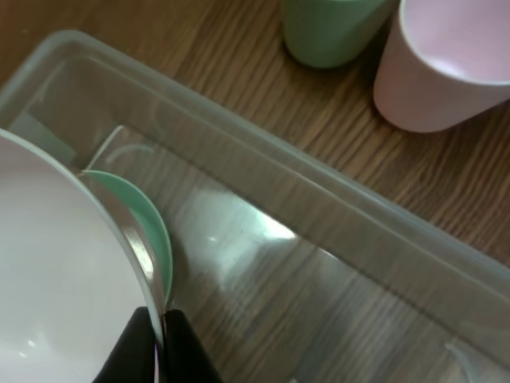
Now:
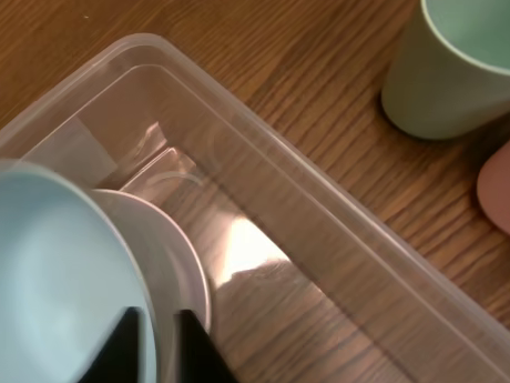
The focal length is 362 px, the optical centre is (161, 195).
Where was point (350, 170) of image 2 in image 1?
[273, 109]
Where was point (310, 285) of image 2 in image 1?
[258, 212]
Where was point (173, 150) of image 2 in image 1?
[122, 128]
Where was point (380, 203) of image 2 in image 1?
[301, 131]
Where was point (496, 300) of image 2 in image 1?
[404, 186]
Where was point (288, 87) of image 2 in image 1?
[209, 52]
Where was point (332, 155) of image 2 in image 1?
[255, 101]
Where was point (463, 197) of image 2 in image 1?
[367, 109]
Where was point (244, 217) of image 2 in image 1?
[193, 170]
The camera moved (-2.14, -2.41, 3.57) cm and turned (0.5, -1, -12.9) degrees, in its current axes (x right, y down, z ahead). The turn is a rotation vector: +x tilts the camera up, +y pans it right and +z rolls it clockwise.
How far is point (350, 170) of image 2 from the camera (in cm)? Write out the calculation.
Same point in image 1: (273, 109)
Lens distortion: small
With the camera's turn undone = (273, 109) rotated by (-0.5, 1, 12.9) degrees = (296, 140)
Shift in x = 296 - 350 = -54 px
Pixels from centre = 296 - 161 = 135 px
Depth = (focal length · move right - pixels from centre · move ahead) / shift = (362 · (-2.14) - 135 · 3.57) / (-54) = (-774.68 - 481.95) / (-54) = -1256.63 / (-54) = 23.3 cm
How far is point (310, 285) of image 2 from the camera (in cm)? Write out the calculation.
Same point in image 1: (258, 212)
Lens distortion: small
With the camera's turn undone = (258, 212) rotated by (-0.5, 1, 12.9) degrees = (258, 237)
Shift in x = 258 - 310 = -52 px
Pixels from centre = 258 - 161 = 97 px
Depth = (focal length · move right - pixels from centre · move ahead) / shift = (362 · (-2.14) - 97 · 3.57) / (-52) = (-774.68 - 346.29) / (-52) = -1120.97 / (-52) = 21.6 cm
